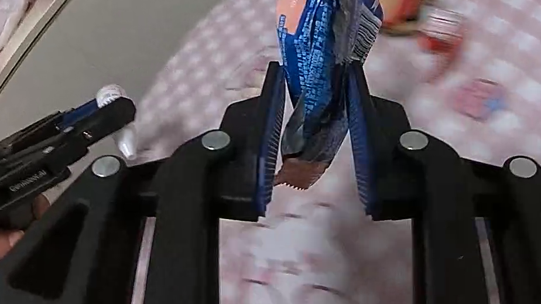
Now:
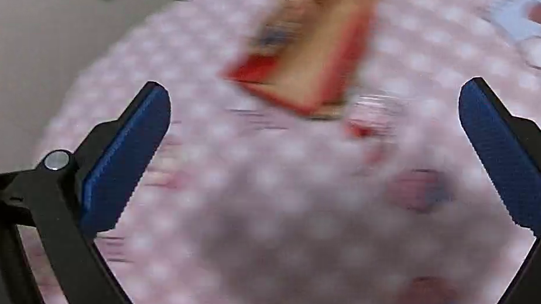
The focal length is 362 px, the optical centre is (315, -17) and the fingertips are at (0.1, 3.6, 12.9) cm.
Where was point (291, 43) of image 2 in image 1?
out of view
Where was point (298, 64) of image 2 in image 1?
out of view
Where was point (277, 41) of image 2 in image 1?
out of view
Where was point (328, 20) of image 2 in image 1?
out of view
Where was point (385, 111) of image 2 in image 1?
[453, 25]
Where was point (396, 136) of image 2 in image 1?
[463, 50]
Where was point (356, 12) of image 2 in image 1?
out of view
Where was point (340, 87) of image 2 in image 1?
[416, 5]
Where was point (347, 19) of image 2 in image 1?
out of view
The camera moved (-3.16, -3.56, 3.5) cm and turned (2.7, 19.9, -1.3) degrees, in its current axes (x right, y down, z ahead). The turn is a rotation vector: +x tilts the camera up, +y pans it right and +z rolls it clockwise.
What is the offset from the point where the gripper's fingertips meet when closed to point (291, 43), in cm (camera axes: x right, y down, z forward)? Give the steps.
Match in image 1: out of view, so can't triangulate
Estimated depth ≈ 21.3 cm
Right of the camera = (x − centre x) × depth / focal length = (291 − 315) × 21.3 / 362 = -1.4 cm
Down from the camera = (y − centre y) × depth / focal length = (43 − (-17)) × 21.3 / 362 = 3.5 cm
Offset = (right, down, depth) − fingertips = (-1.4, 3.5, 21.3) − (0.1, 3.6, 12.9) = (-1.5, -0.1, 8.4) cm
Between the fingers? no
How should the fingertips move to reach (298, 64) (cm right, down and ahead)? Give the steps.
Match in image 1: out of view, so can't triangulate
Estimated depth ≈ 21.1 cm
Right of the camera = (x − centre x) × depth / focal length = (298 − 315) × 21.1 / 362 = -1.0 cm
Down from the camera = (y − centre y) × depth / focal length = (64 − (-17)) × 21.1 / 362 = 4.7 cm
Offset = (right, down, depth) − fingertips = (-1.0, 4.7, 21.1) − (0.1, 3.6, 12.9) = (-1.1, 1.1, 8.2) cm
Between the fingers? no
